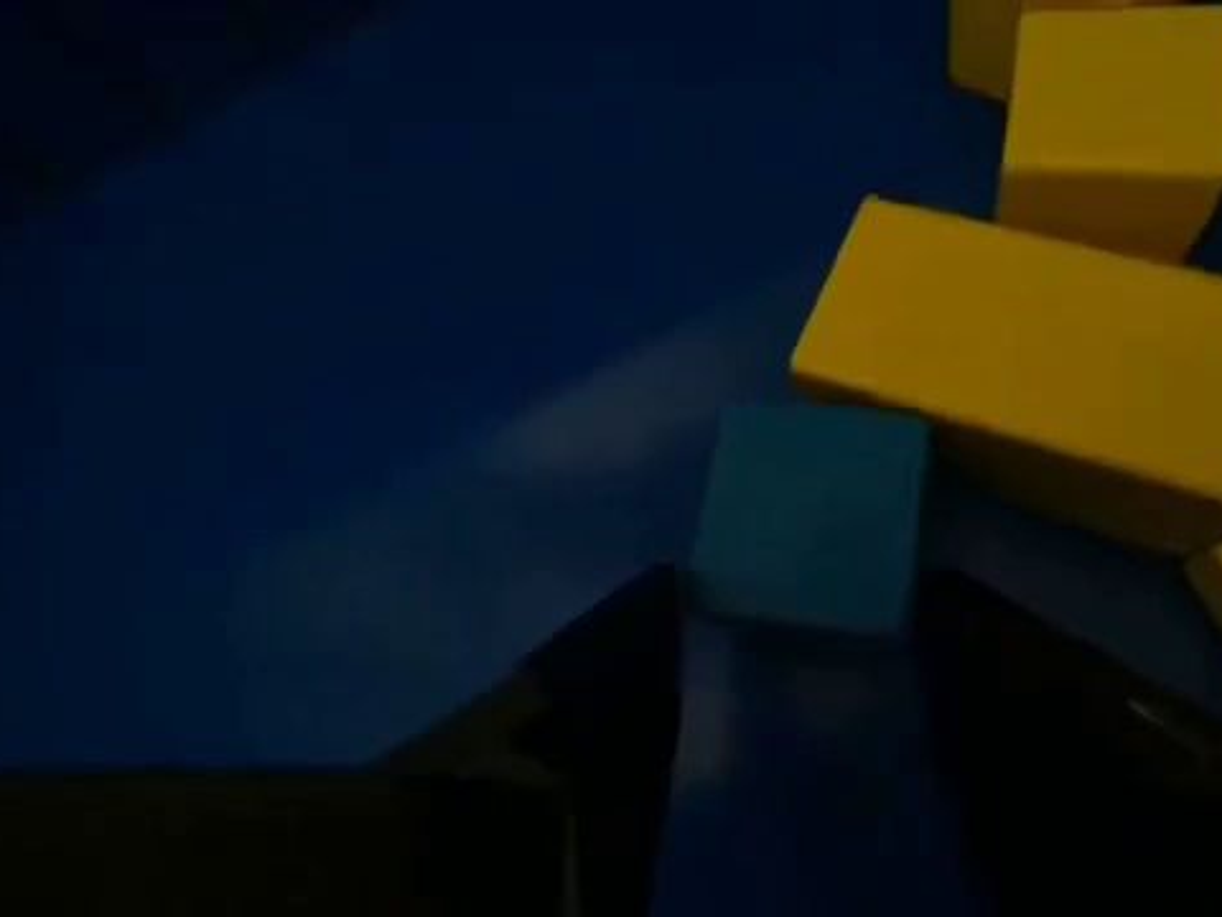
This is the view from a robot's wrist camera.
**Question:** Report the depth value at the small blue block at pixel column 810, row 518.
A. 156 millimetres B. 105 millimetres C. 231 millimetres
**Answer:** B

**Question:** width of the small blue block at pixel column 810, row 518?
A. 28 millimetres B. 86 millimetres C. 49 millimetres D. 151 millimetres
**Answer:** A

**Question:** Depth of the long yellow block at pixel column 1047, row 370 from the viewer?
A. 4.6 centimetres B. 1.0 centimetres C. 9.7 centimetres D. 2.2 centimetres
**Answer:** C

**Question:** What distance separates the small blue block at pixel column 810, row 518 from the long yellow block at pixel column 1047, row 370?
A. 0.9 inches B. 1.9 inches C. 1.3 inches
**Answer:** C

